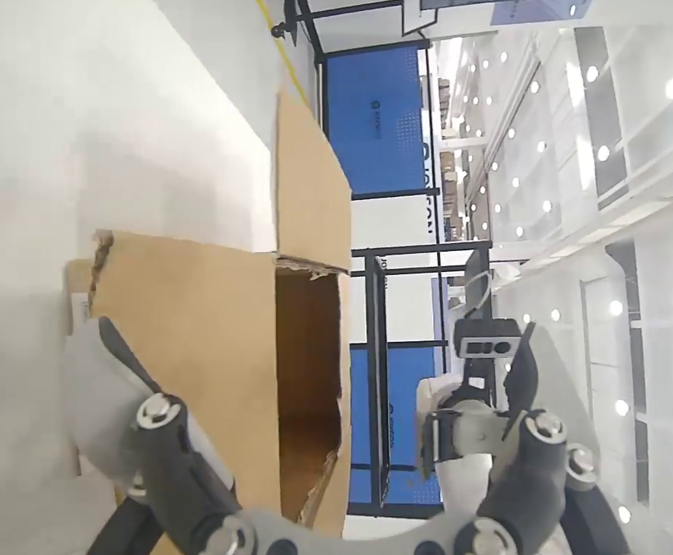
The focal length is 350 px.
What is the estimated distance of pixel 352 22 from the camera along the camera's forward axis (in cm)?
326.5

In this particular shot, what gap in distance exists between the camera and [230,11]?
192.9 centimetres

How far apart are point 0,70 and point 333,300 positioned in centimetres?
34.1

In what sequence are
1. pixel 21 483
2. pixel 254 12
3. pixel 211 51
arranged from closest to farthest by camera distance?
pixel 21 483
pixel 211 51
pixel 254 12

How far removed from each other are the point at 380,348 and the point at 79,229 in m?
1.088

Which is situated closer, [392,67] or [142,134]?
[142,134]

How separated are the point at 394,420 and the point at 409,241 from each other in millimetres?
1688

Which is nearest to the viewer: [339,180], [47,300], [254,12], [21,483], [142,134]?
[21,483]

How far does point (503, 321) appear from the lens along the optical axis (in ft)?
1.206

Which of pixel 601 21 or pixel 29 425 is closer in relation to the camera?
pixel 29 425

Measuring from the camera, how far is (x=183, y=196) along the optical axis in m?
0.407

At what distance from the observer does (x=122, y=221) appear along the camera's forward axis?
315mm

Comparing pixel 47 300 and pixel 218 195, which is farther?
pixel 218 195

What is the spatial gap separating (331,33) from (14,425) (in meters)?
3.959

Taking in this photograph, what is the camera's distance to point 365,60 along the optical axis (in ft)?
11.557

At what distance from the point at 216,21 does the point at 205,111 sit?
1739 millimetres

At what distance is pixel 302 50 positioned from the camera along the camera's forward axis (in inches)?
125.52

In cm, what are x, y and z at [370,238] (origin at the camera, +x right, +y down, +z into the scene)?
(32.0, -35.9, 331.8)

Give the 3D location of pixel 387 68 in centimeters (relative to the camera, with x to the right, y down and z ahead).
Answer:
(49.5, -201.1, 346.3)

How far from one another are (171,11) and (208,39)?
275 millimetres

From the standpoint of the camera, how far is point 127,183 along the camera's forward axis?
1.067 ft

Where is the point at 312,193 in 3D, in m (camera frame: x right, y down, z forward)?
(-0.021, -0.073, 0.314)

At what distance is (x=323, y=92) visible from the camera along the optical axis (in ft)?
11.749
